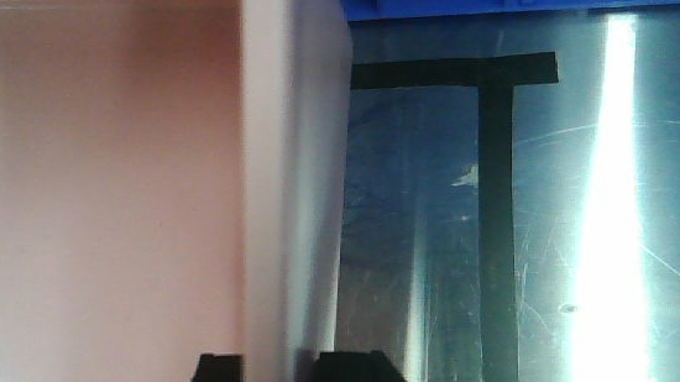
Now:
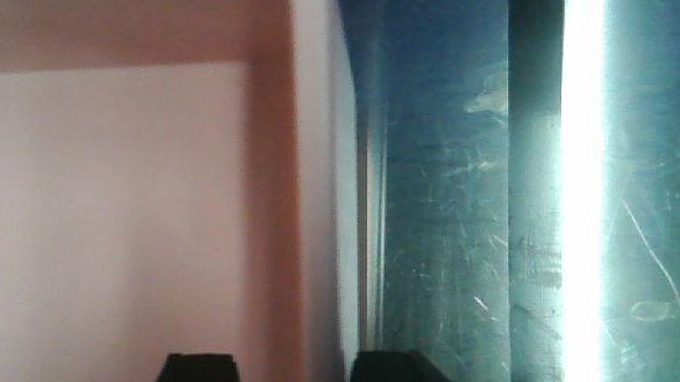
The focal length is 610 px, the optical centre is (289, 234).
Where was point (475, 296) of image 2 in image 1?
[458, 299]
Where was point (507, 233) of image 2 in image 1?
[478, 260]
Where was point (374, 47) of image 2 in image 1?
[393, 147]
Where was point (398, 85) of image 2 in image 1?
[408, 169]
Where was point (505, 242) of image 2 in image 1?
[476, 266]
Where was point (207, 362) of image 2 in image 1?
on the gripper
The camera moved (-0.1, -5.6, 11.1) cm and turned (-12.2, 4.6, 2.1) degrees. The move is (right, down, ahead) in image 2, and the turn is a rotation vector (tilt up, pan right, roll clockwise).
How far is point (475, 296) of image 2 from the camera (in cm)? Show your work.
Same point in image 1: (458, 299)
Lens distortion: small
Without the rotation = (458, 299) rotated by (12.2, -4.6, -2.1) degrees = (406, 163)
Shift in y = 163 - 296 = -133 px
Pixels from centre = 163 - 234 = -71 px
Depth = (focal length × move down - pixels from centre × move ahead) / shift = (610 × (-5.6) - (-71) × 11.1) / (-133) = (-3416 - (-788.1)) / (-133) = -2627.9 / (-133) = 19.8 cm
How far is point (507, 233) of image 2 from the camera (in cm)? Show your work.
Same point in image 1: (478, 260)
Lens distortion: small
Without the rotation = (478, 260) rotated by (12.2, -4.6, -2.1) degrees = (426, 124)
Shift in y = 124 - 233 = -109 px
Pixels from centre = 124 - 234 = -110 px
Depth = (focal length × move down - pixels from centre × move ahead) / shift = (610 × (-5.6) - (-110) × 11.1) / (-109) = (-3416 - (-1221)) / (-109) = -2195 / (-109) = 20.1 cm
